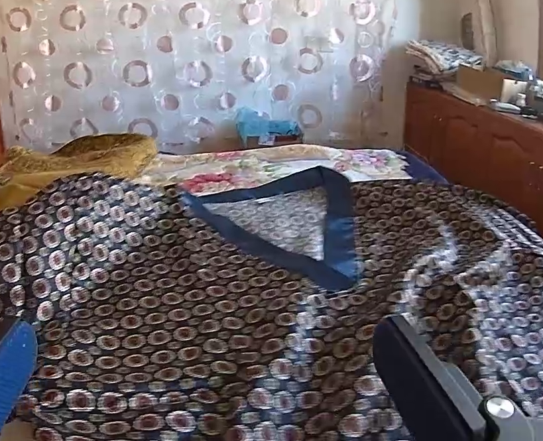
how far away is the spot at column 441, row 185 from the camera in this shot
Use cm. A rough figure will do. -> 57 cm
Please tell me the depth of the spot at column 339, row 7 as seen from the camera. Use cm. A rough figure will do. -> 199 cm
What depth would a depth sensor at the camera report for the spot at column 134, row 227 in cm? A rough figure will do. -> 40 cm
Give me the range from the camera to the spot at column 128, row 15. Use cm. A rough figure will do. -> 180 cm
Depth estimate for the spot at column 65, row 187, please. Use cm. A rough figure will do. -> 34 cm
delta depth the spot at column 123, row 72 vs the spot at column 429, row 231 in cm? A rough figure will do. -> 148 cm
